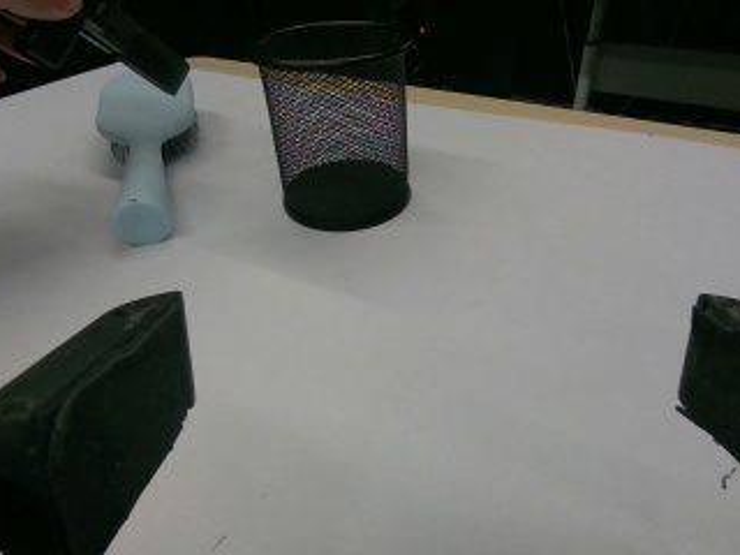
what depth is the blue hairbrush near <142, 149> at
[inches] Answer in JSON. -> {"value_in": 13.6}
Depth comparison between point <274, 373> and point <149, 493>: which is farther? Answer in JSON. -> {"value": "point <274, 373>"}
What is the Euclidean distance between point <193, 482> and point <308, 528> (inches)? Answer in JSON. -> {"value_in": 1.9}
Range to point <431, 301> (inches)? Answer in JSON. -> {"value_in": 9.8}
